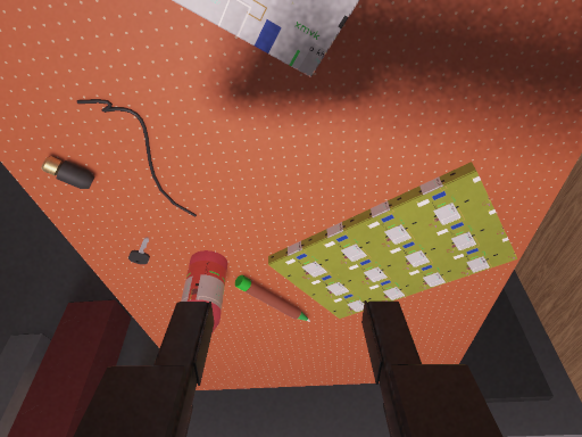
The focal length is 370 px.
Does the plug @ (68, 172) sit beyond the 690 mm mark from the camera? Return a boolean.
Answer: false
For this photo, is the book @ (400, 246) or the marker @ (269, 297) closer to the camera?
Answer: The book, by the look of it.
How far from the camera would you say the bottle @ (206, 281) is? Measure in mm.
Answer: Close to 417 mm.
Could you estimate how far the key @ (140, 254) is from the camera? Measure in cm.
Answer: Looks like 44.6 cm.
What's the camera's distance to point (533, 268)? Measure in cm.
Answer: Roughly 85.5 cm.
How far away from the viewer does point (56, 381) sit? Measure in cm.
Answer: That's 155.7 cm.
